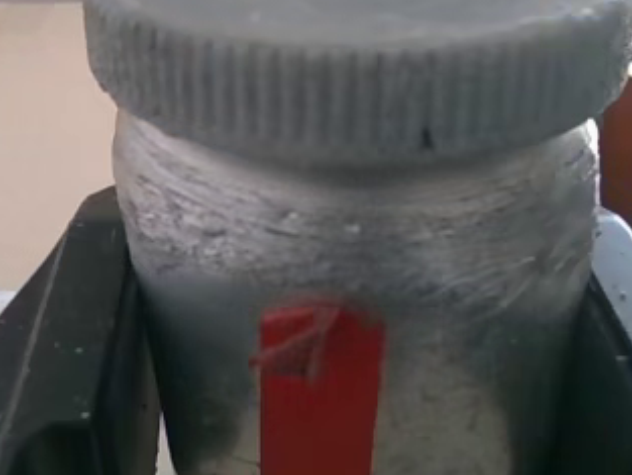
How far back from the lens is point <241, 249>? 62 millimeters
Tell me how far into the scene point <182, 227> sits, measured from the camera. 64 millimeters
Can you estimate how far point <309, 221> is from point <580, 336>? 30 millimeters
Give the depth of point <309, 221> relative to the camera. 59 millimeters
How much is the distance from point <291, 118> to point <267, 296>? 16 millimeters
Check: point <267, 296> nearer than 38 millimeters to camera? no
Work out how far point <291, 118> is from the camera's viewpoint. 54 millimeters
